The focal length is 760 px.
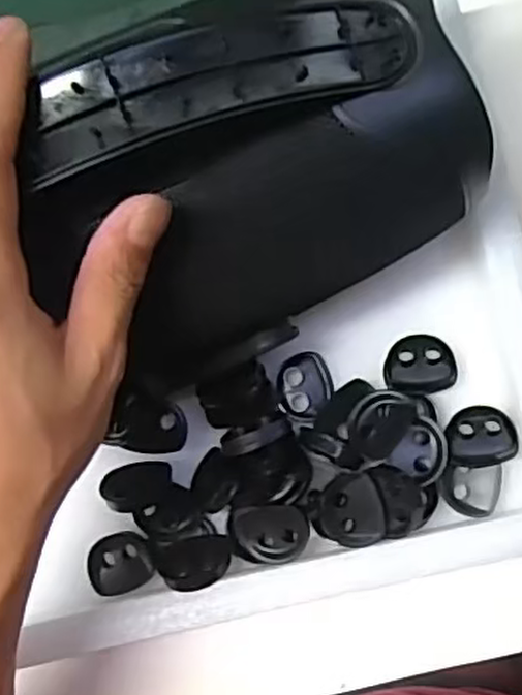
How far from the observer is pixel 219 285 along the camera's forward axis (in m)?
0.32

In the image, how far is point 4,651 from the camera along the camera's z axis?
0.953ft

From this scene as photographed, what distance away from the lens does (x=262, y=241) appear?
31.6 centimetres

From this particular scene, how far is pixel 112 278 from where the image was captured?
26.4cm

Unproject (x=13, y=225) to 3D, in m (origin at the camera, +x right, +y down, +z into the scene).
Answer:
(-0.078, -0.038, 0.251)

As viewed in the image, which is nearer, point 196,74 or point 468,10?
point 196,74

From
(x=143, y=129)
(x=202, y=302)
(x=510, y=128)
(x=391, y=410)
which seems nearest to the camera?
(x=143, y=129)

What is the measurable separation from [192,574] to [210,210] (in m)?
0.17

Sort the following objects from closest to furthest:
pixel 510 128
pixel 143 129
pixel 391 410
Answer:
pixel 143 129
pixel 391 410
pixel 510 128

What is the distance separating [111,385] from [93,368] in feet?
0.04

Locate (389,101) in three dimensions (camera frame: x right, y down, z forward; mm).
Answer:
(47, -88, 281)

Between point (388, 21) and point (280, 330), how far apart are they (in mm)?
137

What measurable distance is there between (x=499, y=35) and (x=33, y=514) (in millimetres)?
344

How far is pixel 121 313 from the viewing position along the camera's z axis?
27.1 cm

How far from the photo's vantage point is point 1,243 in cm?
24.7

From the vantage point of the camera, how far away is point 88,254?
0.26m

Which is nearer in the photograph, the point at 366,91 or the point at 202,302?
the point at 366,91

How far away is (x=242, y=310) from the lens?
0.34 metres

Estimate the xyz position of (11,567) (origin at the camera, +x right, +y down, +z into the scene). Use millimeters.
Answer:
(-88, 79, 269)

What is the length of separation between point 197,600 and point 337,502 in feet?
0.27

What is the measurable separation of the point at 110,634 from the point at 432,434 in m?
0.18

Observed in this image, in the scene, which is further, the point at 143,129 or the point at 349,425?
the point at 349,425

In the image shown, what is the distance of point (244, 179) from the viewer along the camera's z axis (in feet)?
0.96
